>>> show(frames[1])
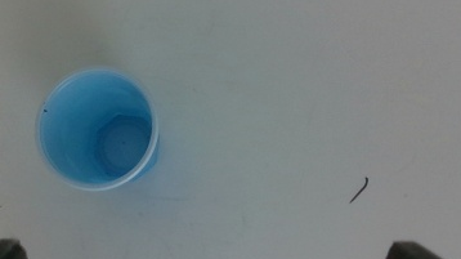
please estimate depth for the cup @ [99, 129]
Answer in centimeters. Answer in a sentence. From the look of it, the cup @ [99, 129] is 40.1 centimetres from the camera.
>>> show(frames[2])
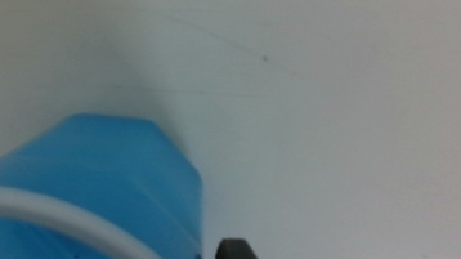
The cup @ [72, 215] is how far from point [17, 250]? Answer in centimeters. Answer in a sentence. The distance from point [17, 250] to the cup @ [72, 215] is 2.7 centimetres.
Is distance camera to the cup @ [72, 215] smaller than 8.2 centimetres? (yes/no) No.
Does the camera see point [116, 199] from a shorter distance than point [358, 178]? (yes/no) Yes.
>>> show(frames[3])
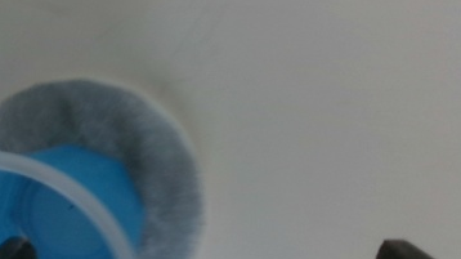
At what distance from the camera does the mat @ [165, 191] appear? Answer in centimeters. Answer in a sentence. The camera depth at the mat @ [165, 191] is 21.3 centimetres.
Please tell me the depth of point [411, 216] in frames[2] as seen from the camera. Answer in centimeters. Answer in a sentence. In camera coordinates, point [411, 216] in frames[2] has a depth of 17.6 centimetres.
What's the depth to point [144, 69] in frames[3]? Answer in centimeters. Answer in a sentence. In camera coordinates, point [144, 69] in frames[3] has a depth of 20.8 centimetres.
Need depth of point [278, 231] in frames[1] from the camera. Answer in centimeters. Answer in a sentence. The depth of point [278, 231] in frames[1] is 39.6 centimetres.
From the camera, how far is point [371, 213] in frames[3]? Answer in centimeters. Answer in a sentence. The camera depth at point [371, 213] in frames[3] is 21.6 centimetres.
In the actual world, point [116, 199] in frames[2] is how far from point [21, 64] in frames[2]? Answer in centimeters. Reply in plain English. Straight-line distance, point [116, 199] in frames[2] to point [21, 64] in frames[2]: 4.4 centimetres.
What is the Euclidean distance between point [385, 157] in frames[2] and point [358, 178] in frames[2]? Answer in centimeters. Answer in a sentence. Taking depth into account, point [385, 157] in frames[2] and point [358, 178] in frames[2] are 0.9 centimetres apart.
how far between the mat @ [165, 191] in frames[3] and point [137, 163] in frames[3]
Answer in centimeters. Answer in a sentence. Going straight from the mat @ [165, 191] in frames[3] to point [137, 163] in frames[3] covers 1.5 centimetres.
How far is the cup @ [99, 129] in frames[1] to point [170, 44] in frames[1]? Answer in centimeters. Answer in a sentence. The straight-line distance between the cup @ [99, 129] in frames[1] and point [170, 44] in frames[1] is 8.0 centimetres.
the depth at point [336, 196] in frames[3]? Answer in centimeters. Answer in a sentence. Point [336, 196] in frames[3] lies at roughly 21.5 centimetres from the camera.
